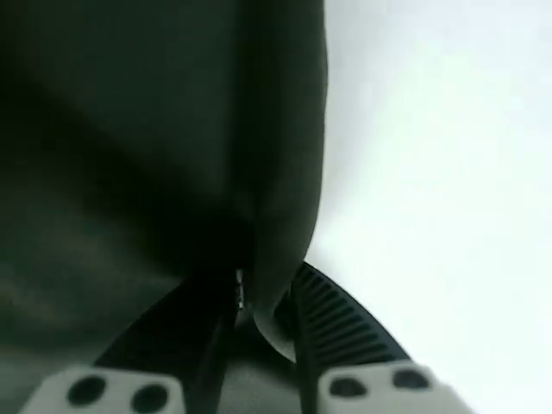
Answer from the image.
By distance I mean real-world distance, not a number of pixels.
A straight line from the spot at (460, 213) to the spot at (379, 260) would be 3 centimeters long.
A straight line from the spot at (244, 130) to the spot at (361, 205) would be 5 centimeters long.
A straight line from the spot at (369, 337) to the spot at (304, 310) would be 2 centimeters long.
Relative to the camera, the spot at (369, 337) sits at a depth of 9 centimeters.
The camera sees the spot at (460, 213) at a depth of 13 centimeters.
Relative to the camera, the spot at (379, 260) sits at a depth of 14 centimeters.
